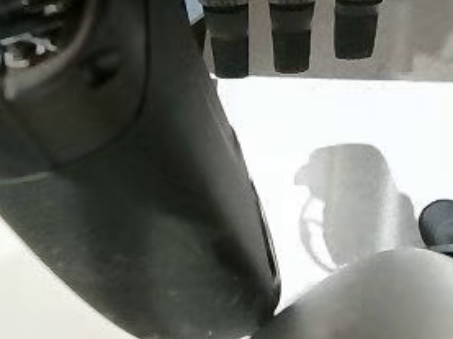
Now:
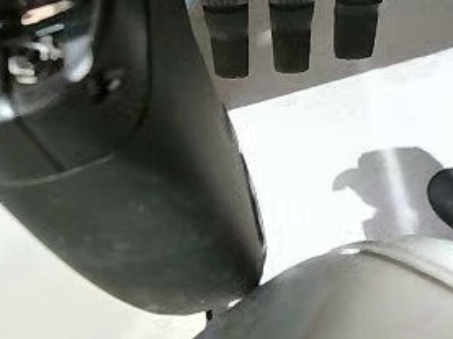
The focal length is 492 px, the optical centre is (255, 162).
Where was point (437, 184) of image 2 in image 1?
[430, 214]
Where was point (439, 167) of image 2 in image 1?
[434, 197]
